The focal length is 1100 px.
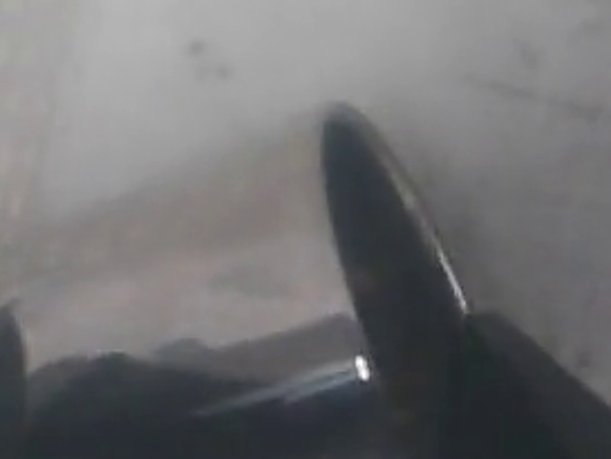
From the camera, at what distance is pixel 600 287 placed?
18.3cm

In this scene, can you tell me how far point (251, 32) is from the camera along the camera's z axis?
0.641 feet

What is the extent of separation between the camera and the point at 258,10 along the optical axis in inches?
7.65

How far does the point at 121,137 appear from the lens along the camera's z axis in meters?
0.20

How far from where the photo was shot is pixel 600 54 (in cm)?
17.8

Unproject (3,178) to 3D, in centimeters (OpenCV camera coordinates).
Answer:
(-5.2, -0.9, 18.9)

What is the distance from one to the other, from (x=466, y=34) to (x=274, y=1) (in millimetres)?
35

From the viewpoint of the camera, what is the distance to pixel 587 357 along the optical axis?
7.28 inches

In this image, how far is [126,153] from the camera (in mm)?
204

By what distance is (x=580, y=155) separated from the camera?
0.18 metres

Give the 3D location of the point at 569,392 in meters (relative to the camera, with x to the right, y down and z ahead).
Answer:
(0.023, 0.014, 0.101)

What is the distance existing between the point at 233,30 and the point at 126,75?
0.02 meters

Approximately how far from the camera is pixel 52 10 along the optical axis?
18.7cm

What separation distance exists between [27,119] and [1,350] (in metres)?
0.09

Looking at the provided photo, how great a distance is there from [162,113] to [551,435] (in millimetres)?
125

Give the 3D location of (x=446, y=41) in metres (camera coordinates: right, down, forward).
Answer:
(0.024, -0.032, 0.186)
